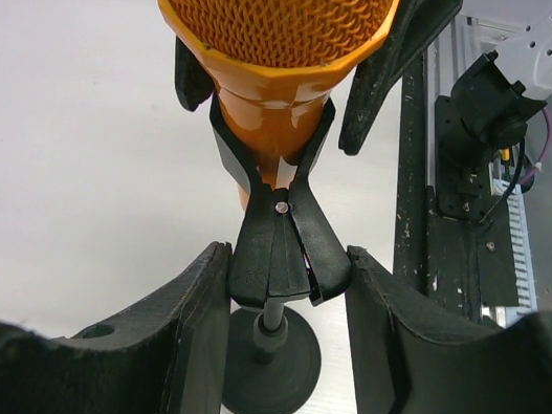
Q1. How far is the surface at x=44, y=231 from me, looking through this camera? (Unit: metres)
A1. Roughly 0.453m.

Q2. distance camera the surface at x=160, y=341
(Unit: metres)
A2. Roughly 0.068m.

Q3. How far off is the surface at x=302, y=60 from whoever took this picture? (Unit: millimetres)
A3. Roughly 84mm.

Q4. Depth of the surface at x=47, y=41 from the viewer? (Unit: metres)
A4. Roughly 0.586m.

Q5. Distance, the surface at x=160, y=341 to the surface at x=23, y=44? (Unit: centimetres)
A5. Roughly 65.7cm.

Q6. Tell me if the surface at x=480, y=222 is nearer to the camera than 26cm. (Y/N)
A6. N.

